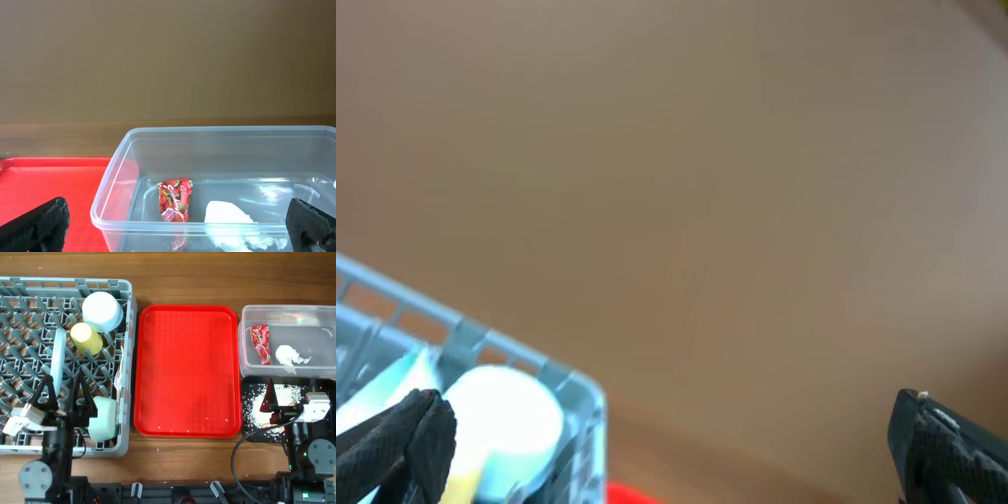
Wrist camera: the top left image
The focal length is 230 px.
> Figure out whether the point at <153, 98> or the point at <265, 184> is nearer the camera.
point at <265, 184>
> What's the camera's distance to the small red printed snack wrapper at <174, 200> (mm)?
335
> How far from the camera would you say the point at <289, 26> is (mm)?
510
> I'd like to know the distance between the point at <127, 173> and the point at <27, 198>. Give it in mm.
188
